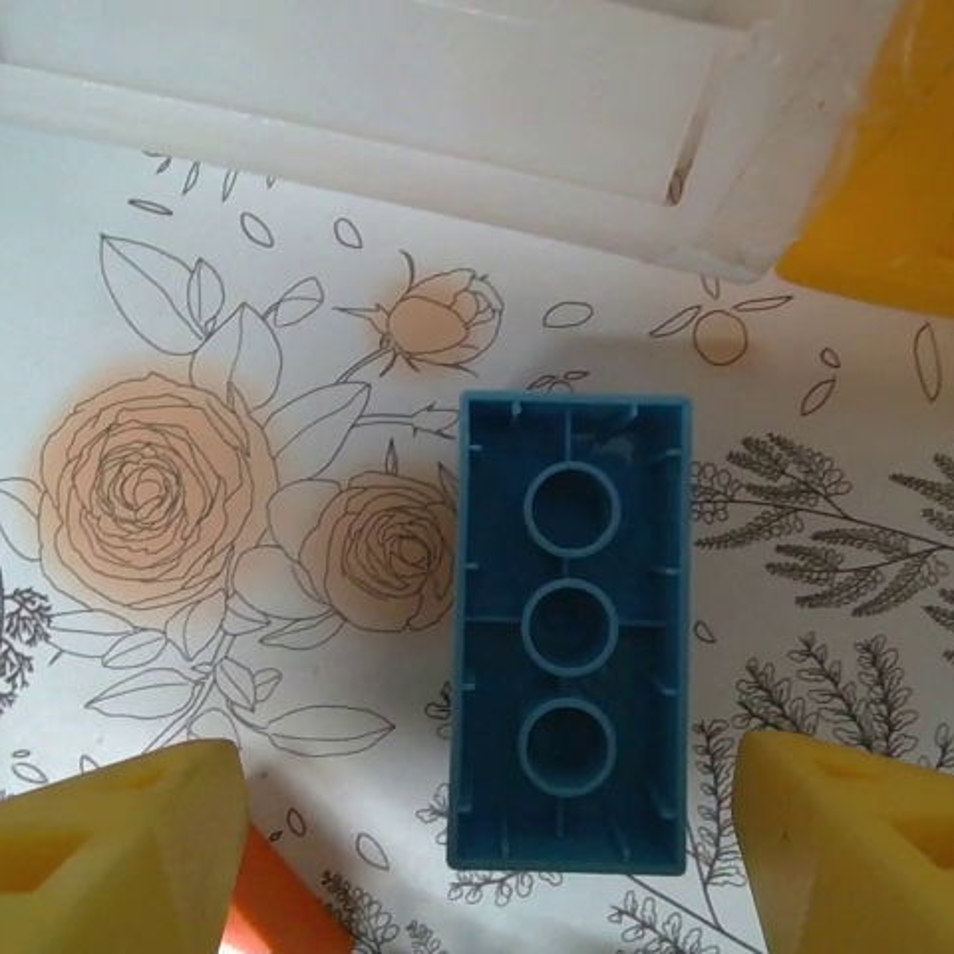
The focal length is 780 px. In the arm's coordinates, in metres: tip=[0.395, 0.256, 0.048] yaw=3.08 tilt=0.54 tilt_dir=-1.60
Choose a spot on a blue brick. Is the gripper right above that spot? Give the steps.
Blue brick: pixel (575, 615)
Going straight down, the gripper lands at: (491, 742)
Offset right in the picture ≈ 0.012 m
Offset up in the picture ≈ 0.018 m
Picture right, in the arm's axes = (cos(yaw), sin(yaw)) = (cos(3.08), sin(3.08)) = (-0.998, 0.062)
Picture up, in the arm's axes = (-sin(yaw), cos(yaw)) = (-0.062, -0.998)
Move = offset right * picture right + offset up * picture up = 0.012 * (-0.998, 0.062) + 0.018 * (-0.062, -0.998) = (-0.013, -0.017) m
New position = tip + move = (0.395, 0.256) + (-0.013, -0.017) = (0.382, 0.239) m
Distance to move = sqrt((-0.013)^2 + (-0.017)^2) = 0.021 m
Lined up (within 0.02 m)? 0.021 >= 0.02, so no
